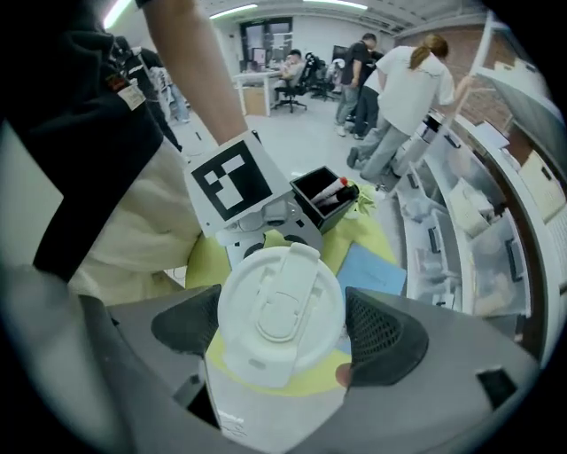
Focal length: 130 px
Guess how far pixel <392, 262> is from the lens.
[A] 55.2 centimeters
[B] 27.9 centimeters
B

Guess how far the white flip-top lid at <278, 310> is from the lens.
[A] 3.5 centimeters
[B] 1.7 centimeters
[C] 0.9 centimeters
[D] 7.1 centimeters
D

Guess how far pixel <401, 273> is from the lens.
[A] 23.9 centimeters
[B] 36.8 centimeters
A

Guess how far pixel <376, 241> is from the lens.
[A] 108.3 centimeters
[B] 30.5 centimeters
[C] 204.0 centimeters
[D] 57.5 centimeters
B

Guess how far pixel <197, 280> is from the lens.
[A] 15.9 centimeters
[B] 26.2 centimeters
B

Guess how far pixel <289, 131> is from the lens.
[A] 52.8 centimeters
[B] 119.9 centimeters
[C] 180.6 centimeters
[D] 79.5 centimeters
C

